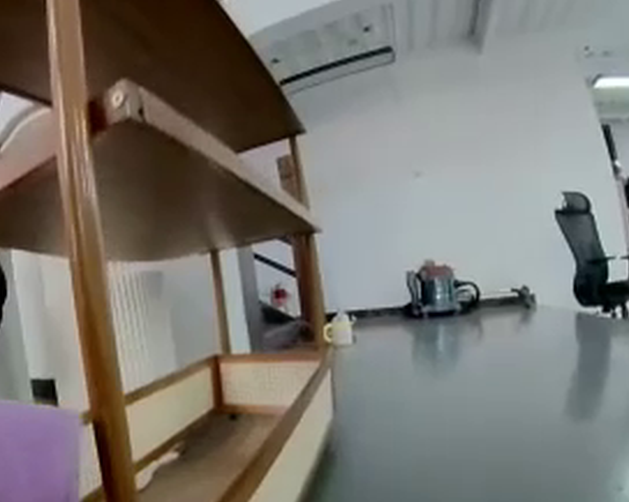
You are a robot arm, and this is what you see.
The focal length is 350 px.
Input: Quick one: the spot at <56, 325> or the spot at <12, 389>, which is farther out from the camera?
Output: I think the spot at <12, 389>.
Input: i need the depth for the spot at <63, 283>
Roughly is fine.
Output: Estimated at 0.53 meters.
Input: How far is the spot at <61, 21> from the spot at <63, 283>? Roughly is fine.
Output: About 0.53 meters.
